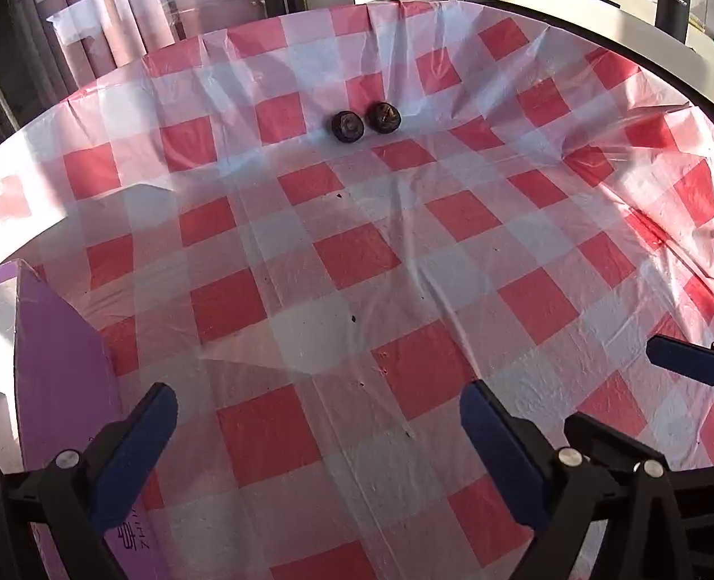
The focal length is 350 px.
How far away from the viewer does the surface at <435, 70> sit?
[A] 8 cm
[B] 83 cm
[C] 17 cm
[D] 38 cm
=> [D]
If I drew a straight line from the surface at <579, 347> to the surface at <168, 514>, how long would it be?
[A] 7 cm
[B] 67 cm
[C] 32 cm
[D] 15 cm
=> [C]
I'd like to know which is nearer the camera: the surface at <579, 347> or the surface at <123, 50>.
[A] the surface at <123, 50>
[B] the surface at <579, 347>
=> [B]
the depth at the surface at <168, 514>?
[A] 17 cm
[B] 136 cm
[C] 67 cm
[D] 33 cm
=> [A]
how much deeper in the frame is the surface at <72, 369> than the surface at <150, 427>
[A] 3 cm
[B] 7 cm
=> [B]
